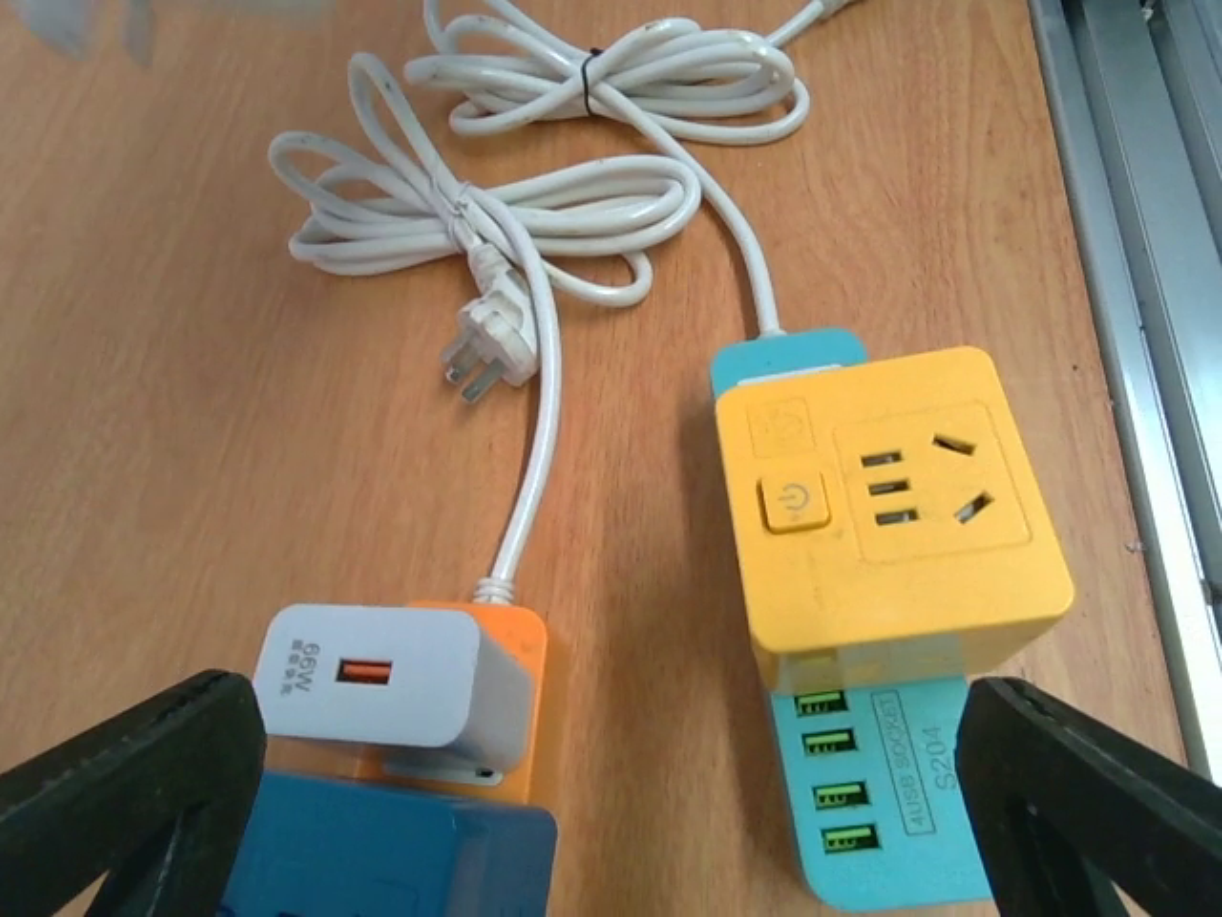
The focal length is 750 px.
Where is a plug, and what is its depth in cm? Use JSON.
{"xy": [499, 335], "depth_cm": 25.7}
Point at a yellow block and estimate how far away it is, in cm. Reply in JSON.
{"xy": [902, 558], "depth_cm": 14.3}
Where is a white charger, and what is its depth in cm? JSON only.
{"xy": [409, 679], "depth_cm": 15.7}
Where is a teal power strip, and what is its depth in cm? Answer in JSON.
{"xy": [884, 841], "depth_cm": 17.3}
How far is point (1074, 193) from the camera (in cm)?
28.1
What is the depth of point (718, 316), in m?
0.28
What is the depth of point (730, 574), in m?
0.24
